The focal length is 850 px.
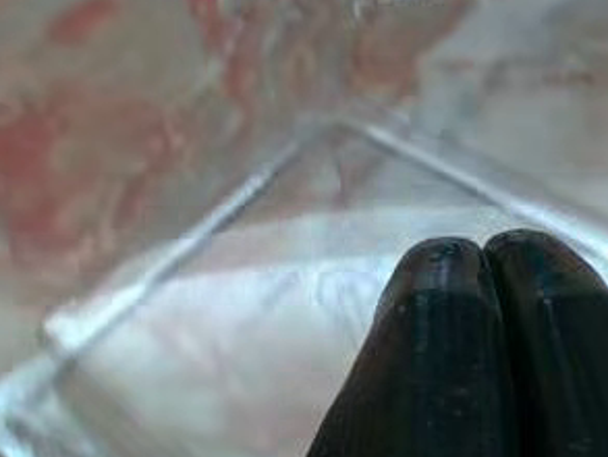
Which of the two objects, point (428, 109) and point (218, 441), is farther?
point (428, 109)

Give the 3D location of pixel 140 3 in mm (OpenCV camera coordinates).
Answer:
(-51, -71, 266)

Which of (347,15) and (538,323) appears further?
(347,15)

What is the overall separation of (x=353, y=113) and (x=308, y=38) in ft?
0.120

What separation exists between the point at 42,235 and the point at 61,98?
51 millimetres

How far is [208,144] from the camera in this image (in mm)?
217

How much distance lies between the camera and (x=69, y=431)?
0.171 m

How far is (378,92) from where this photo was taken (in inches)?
8.55

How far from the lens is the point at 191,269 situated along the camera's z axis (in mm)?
191

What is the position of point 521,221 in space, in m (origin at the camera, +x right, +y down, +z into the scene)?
(0.048, -0.002, 0.180)

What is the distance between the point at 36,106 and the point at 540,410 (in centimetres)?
20.6

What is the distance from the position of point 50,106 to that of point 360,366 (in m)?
0.187

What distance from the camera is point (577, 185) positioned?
0.600 ft

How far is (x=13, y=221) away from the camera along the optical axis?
0.213m

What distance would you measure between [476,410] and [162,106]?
0.596ft

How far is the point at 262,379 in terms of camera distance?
169 millimetres

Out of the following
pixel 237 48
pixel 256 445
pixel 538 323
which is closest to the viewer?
pixel 538 323

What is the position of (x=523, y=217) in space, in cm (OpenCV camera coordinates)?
(4.9, -0.2, 18.0)

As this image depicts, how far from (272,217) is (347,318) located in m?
0.035

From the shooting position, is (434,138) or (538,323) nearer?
(538,323)

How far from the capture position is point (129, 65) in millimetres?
246

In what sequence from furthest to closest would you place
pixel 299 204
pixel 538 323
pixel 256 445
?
1. pixel 299 204
2. pixel 256 445
3. pixel 538 323

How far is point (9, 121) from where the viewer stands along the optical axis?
0.788 ft
